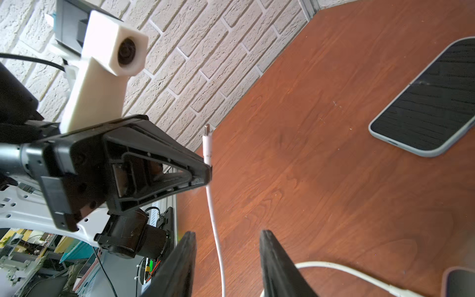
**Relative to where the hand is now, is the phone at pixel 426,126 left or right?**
Right

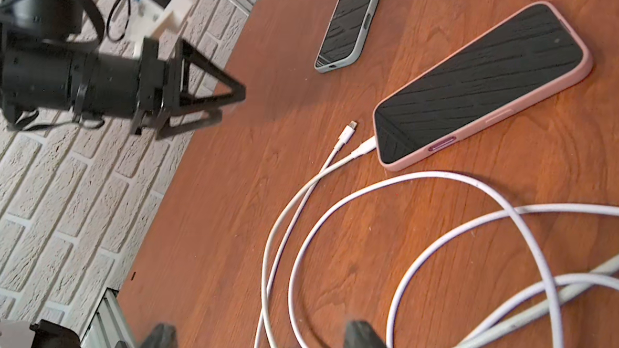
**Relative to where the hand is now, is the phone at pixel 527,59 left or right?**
Right

